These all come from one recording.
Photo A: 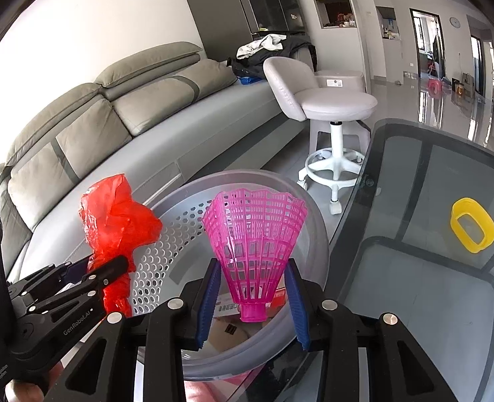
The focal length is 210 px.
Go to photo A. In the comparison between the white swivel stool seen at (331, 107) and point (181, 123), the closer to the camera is the white swivel stool seen at (331, 107).
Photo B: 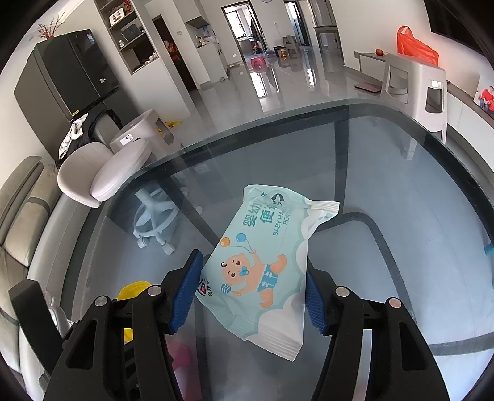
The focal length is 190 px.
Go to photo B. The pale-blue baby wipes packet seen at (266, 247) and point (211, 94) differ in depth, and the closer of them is the pale-blue baby wipes packet seen at (266, 247).
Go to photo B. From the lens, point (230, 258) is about 0.10 metres away.
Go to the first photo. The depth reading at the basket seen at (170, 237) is 0.31 metres.
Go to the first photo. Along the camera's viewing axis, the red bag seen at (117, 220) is 0.15 metres out.
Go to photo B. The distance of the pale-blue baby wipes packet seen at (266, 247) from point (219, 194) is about 0.19 metres.
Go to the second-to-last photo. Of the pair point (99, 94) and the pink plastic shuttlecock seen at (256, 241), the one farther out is point (99, 94).
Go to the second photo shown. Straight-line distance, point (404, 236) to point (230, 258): 0.19 metres.
